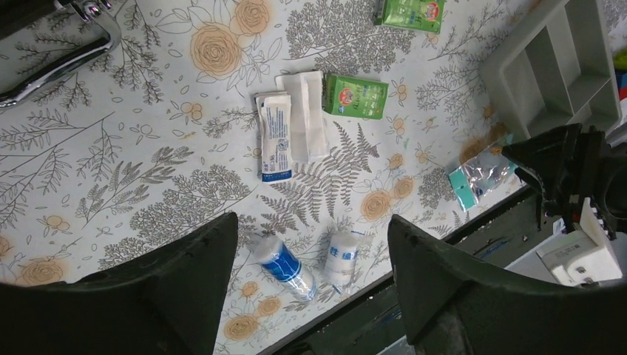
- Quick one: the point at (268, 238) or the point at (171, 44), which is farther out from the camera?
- the point at (268, 238)
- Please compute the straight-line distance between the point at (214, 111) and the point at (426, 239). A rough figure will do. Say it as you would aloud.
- twenty-two centimetres
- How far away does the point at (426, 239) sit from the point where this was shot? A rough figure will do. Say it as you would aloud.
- eleven centimetres
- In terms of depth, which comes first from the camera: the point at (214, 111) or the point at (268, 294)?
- the point at (214, 111)
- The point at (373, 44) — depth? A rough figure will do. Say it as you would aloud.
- thirty centimetres
